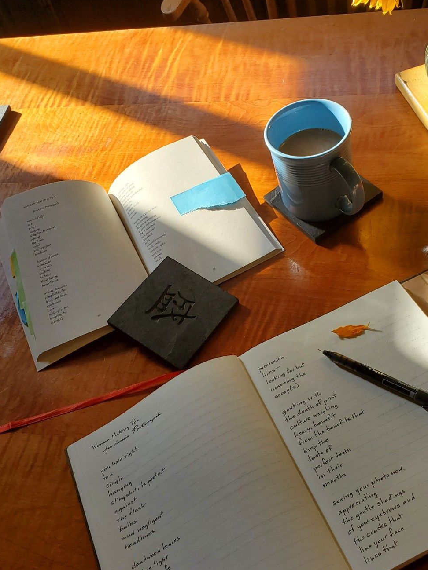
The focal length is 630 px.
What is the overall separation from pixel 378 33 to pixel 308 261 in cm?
44

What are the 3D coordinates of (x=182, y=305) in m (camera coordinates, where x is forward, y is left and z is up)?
(0.69, 0.03, -0.02)

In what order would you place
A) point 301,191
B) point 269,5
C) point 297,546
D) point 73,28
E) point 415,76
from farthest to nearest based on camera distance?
point 73,28, point 269,5, point 415,76, point 301,191, point 297,546

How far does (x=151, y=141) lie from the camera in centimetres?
89

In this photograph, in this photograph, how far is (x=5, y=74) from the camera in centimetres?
106

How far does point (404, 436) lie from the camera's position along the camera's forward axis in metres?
0.55

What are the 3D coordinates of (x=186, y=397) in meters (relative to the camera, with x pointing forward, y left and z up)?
(0.60, 0.03, -0.11)

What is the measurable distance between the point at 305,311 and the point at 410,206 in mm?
187

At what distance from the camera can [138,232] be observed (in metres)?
0.79

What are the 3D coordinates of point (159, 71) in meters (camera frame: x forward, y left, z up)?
(0.98, 0.09, 0.34)

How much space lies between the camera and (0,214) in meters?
0.86

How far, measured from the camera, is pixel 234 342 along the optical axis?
26.0 inches

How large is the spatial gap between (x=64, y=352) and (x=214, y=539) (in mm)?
275

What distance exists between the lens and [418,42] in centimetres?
89

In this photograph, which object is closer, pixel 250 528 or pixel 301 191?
pixel 250 528

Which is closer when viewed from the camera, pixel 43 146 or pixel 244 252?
pixel 244 252

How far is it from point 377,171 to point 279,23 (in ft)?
1.23

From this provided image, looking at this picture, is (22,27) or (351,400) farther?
(22,27)

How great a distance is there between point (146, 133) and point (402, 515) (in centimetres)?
62

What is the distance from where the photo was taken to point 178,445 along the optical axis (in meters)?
0.58

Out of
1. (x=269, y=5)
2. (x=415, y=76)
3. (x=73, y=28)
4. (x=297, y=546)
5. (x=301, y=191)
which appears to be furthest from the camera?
(x=73, y=28)

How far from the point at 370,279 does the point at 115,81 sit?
55 centimetres

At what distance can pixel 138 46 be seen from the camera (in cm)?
104
